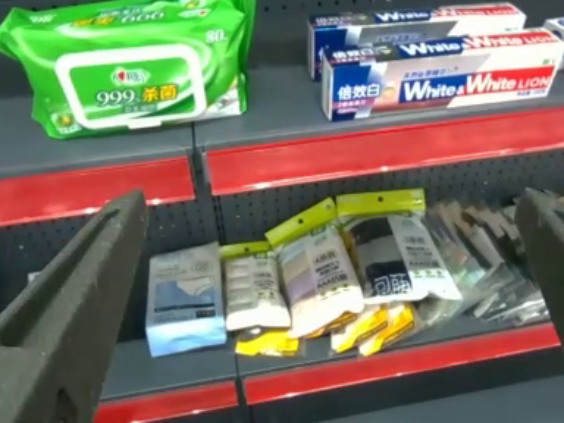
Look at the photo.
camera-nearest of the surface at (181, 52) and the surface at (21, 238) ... the surface at (181, 52)
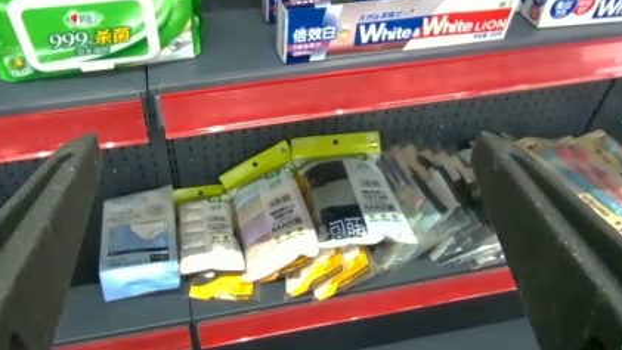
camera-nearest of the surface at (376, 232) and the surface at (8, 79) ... the surface at (8, 79)
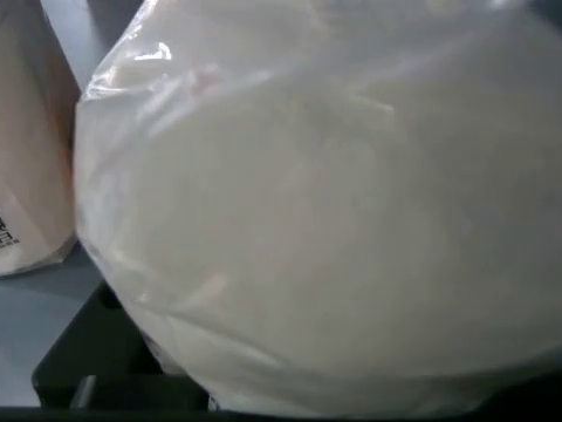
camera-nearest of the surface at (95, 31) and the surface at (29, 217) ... the surface at (29, 217)
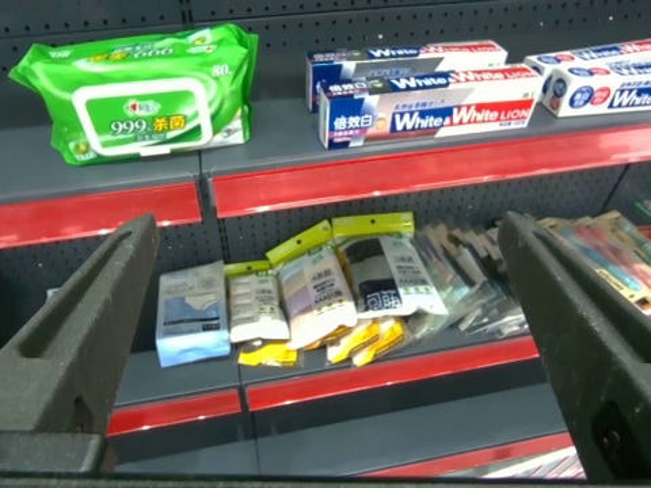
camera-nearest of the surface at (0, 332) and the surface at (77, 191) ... the surface at (77, 191)
